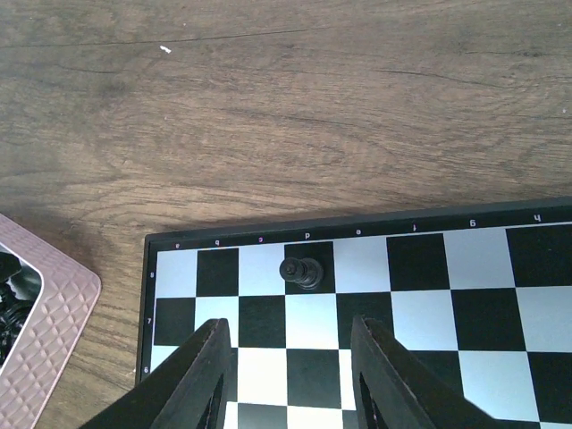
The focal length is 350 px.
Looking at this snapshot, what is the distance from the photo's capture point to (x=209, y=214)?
0.265m

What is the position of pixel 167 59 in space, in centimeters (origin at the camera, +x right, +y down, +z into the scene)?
(-10.7, -14.2, 31.6)

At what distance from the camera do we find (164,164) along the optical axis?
0.289 meters

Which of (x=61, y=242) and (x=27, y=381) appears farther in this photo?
(x=61, y=242)

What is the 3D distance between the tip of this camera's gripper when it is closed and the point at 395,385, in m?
0.038

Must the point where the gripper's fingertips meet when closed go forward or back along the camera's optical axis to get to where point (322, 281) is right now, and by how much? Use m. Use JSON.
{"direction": "forward", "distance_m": 0.116}

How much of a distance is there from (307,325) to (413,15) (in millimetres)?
232

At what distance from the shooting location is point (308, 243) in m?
0.219

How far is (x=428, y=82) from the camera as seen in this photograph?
238 mm

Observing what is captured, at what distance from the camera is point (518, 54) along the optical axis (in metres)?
0.224

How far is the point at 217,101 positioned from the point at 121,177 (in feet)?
0.346

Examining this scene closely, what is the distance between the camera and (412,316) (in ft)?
0.630

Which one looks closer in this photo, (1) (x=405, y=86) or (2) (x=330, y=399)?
(2) (x=330, y=399)

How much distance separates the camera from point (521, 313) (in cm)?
17.7

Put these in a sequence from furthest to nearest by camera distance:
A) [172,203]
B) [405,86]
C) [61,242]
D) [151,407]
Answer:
[61,242] > [172,203] > [405,86] > [151,407]

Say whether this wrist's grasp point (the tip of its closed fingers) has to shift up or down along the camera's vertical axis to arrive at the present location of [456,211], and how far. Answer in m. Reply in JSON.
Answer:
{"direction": "up", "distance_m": 0.036}

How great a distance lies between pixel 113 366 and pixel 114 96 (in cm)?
23.6

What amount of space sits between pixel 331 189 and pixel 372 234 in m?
0.048

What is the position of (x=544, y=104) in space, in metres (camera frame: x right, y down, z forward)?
(0.161, -0.068, 0.213)

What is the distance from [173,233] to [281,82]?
0.143 metres

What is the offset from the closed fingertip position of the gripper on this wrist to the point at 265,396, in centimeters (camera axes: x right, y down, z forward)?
(-1.2, 7.4, 11.0)

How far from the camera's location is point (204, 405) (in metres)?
0.076

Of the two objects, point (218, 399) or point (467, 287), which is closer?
point (218, 399)

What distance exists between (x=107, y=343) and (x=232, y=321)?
11.6cm

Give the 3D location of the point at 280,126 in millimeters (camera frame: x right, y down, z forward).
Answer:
(-3, -67, 265)

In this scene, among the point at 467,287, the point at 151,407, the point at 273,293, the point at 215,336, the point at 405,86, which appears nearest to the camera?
the point at 151,407

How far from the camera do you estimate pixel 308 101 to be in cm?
26.2
